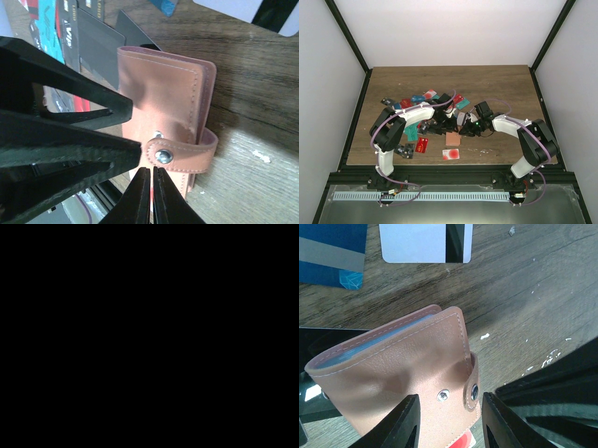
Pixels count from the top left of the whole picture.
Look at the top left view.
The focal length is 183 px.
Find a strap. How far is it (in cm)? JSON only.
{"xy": [189, 148], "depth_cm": 10.1}
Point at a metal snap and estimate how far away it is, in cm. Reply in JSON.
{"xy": [163, 156], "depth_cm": 10.4}
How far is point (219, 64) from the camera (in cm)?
9.9
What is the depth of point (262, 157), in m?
0.098
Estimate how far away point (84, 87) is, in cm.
10.4
